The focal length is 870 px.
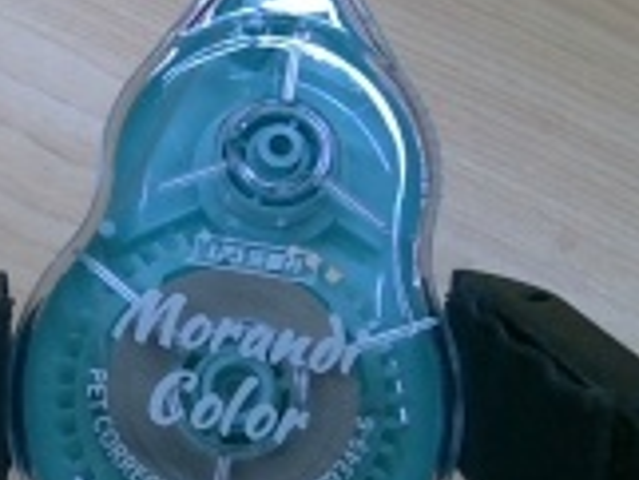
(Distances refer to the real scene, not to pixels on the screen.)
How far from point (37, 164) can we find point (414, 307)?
14.5 centimetres

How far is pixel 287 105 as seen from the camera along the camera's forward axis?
0.09 meters

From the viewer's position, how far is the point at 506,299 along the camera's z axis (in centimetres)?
9.7

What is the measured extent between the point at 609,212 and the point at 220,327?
0.17 metres

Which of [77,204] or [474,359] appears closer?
[474,359]

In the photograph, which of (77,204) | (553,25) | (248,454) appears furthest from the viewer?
(553,25)

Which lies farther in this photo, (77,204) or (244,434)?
(77,204)

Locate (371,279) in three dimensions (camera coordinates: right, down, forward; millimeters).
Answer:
(5, 4, 89)

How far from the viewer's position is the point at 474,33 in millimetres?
246

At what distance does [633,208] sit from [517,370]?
6.22 inches

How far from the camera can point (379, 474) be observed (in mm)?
88

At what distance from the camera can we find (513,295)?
9.8 cm

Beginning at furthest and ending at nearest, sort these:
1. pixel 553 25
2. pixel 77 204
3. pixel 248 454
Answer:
pixel 553 25 > pixel 77 204 > pixel 248 454

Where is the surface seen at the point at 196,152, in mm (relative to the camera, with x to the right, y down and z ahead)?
(-13, -9, 88)

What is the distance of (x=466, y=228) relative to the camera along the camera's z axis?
22.4 centimetres

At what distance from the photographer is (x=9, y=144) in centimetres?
21.0

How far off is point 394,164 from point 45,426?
0.04 meters

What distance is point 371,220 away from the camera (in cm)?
9.0

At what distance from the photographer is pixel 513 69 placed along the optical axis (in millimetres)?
244

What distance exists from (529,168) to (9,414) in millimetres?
174

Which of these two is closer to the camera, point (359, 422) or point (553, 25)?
point (359, 422)

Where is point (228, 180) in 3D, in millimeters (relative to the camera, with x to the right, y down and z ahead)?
(-9, -6, 88)
